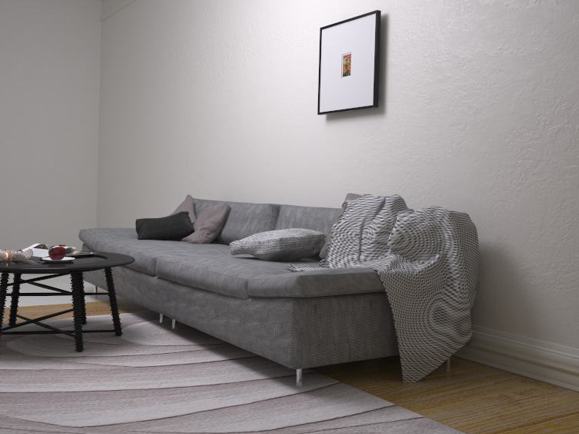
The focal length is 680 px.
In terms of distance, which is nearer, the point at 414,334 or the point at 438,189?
the point at 414,334

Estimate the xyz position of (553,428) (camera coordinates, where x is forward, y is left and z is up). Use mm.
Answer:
(2508, -955, -766)

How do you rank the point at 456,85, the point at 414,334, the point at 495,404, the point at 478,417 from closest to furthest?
the point at 478,417, the point at 495,404, the point at 414,334, the point at 456,85

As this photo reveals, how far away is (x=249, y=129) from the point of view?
5.39 meters

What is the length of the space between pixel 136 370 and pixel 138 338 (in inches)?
26.3

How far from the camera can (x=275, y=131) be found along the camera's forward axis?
5068 mm

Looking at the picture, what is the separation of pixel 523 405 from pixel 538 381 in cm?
42

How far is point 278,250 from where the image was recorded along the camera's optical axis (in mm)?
3583

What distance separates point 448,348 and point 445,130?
1.20 meters

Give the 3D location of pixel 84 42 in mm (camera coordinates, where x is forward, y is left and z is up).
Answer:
(8419, 2554, 2172)

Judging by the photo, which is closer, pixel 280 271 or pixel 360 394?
pixel 360 394

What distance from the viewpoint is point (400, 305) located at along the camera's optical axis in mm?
3030

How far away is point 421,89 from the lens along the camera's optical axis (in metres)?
3.80

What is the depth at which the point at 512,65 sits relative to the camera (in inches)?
129

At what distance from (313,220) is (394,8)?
1.34 metres

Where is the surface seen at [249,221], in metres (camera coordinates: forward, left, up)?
(4.63, 0.27, -0.03)

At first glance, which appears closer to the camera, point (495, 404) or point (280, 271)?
point (495, 404)

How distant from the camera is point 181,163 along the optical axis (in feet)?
21.2

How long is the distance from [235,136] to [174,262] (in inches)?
79.1

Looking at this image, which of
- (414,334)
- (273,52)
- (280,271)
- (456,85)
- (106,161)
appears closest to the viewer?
(414,334)

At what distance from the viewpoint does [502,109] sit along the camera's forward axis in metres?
3.34

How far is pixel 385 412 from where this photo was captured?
2.60m

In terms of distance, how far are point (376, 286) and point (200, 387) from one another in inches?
33.7
